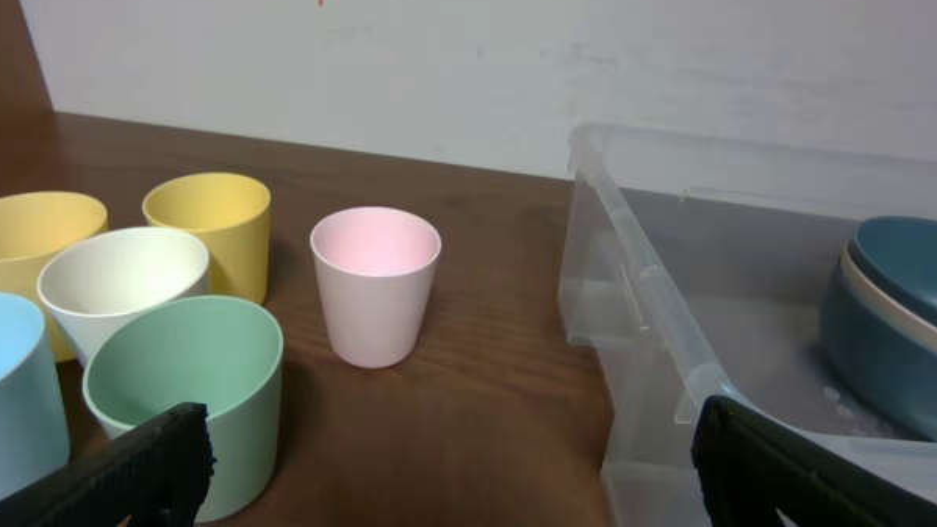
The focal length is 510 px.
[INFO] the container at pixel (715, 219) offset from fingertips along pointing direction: 28.7 centimetres.
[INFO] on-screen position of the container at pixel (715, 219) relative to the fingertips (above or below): Above.
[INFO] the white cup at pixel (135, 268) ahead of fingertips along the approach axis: 18.5 centimetres.
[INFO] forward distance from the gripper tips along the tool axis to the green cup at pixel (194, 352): 13.3 centimetres.
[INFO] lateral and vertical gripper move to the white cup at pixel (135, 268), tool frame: 17.8 centimetres to the left, 6.7 centimetres down.
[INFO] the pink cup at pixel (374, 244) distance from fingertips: 25.3 centimetres.
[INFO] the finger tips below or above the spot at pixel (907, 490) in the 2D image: Above.
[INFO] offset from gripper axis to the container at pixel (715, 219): 20.9 centimetres to the right, 8.0 centimetres down.
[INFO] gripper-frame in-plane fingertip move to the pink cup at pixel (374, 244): 4.6 centimetres to the left, 7.7 centimetres down.
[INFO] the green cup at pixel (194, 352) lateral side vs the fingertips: Left.
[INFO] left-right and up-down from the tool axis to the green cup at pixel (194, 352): 12.4 centimetres to the left, 8.7 centimetres down.
